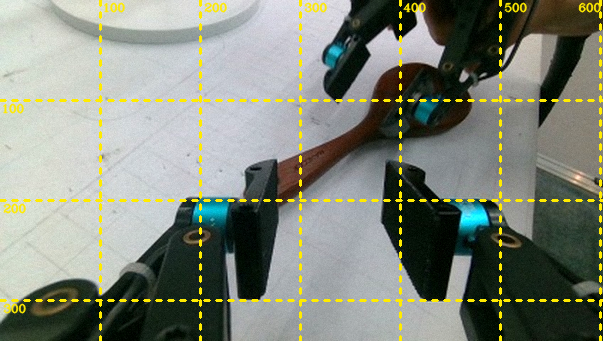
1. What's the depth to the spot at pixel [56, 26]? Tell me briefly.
Roughly 27.7 cm from the viewpoint.
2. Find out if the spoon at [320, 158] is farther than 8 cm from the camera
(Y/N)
Y
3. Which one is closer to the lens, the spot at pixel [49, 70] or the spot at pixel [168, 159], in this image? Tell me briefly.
Pretty sure it's the spot at pixel [168, 159].
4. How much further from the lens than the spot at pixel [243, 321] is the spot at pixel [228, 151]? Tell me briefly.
6.3 cm farther.
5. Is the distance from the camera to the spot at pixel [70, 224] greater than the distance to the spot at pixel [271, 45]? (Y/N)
N
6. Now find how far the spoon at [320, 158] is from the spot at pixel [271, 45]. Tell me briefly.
Estimated: 15.4 cm.
